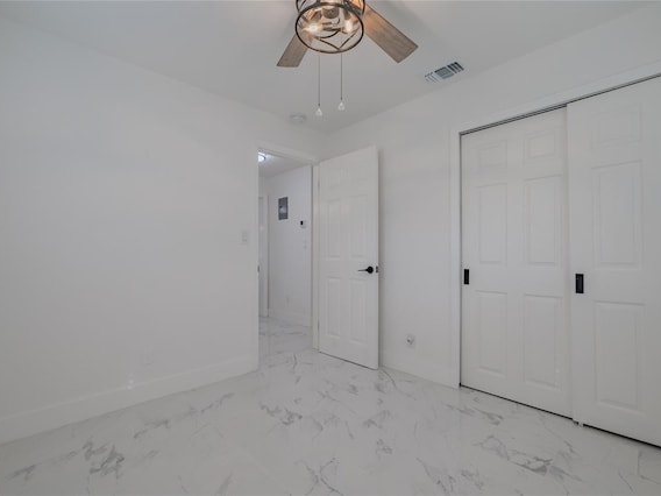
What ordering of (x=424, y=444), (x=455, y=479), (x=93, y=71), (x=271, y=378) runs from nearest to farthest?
(x=455, y=479), (x=424, y=444), (x=93, y=71), (x=271, y=378)

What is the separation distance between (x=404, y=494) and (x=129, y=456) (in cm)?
145

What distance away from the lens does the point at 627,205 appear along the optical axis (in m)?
1.84

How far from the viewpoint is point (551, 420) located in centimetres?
204

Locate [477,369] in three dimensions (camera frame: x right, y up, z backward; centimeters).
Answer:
(118, -97, -250)

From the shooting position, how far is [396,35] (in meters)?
1.59

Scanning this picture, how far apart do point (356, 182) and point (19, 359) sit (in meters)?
2.79

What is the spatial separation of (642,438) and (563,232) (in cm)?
127

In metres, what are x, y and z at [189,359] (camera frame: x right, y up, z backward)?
(-1.16, -0.91, -2.64)

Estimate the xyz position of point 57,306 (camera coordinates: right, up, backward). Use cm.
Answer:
(-175, -38, -210)

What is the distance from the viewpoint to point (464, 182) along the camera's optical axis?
2.59 metres

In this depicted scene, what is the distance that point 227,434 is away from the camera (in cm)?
194

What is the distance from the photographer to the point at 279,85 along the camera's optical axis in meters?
2.65

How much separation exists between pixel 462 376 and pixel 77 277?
9.64ft

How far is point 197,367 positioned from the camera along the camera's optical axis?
268 cm

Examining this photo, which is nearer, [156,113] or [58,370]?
[58,370]

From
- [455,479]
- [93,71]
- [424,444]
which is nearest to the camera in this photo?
[455,479]

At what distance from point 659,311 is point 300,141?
3152 mm

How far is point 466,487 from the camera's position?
1467 millimetres

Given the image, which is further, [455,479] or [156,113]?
[156,113]

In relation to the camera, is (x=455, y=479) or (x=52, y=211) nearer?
(x=455, y=479)

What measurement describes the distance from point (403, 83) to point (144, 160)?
2126 mm

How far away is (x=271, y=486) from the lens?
4.96ft
